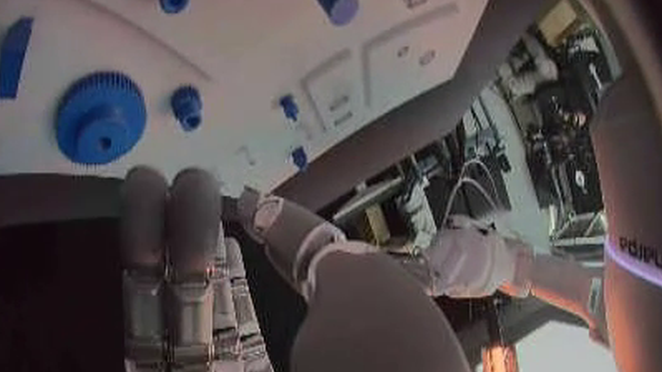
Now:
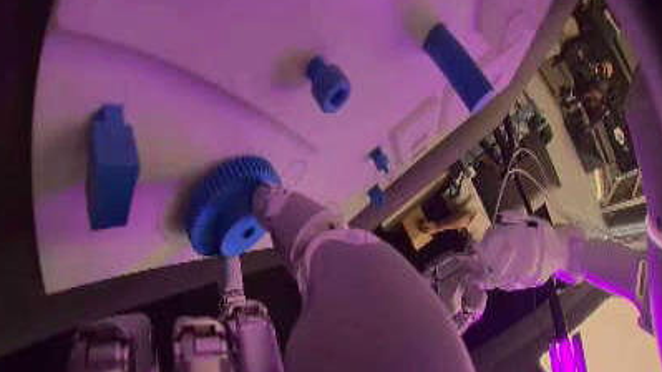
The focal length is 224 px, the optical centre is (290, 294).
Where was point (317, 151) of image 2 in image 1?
[209, 80]
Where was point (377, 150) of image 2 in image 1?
[287, 98]
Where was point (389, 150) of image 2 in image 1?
[302, 102]
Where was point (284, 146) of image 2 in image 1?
[169, 67]
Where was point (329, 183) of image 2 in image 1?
[235, 125]
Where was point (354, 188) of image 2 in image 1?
[270, 142]
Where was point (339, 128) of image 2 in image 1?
[227, 57]
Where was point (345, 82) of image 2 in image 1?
out of view
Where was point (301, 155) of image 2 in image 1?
[190, 80]
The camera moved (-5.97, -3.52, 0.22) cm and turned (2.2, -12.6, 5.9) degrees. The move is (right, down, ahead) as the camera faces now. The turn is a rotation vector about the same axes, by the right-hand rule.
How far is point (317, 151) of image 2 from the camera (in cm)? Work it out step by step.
Same point in image 1: (209, 80)
Lens distortion: too large to triangulate
Estimated depth ≈ 14.2 cm
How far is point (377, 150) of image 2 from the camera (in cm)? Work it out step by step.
Same point in image 1: (287, 98)
Lens distortion: too large to triangulate
Estimated depth ≈ 18.7 cm
